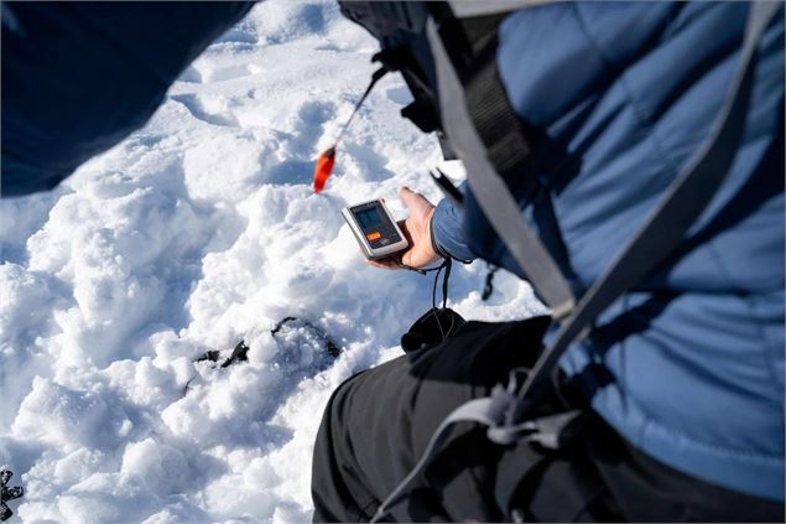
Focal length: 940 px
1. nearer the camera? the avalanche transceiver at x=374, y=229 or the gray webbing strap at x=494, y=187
The gray webbing strap.
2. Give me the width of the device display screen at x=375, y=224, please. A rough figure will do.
5 centimeters.
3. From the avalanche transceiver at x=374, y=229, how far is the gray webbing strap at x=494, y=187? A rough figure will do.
61 centimeters.
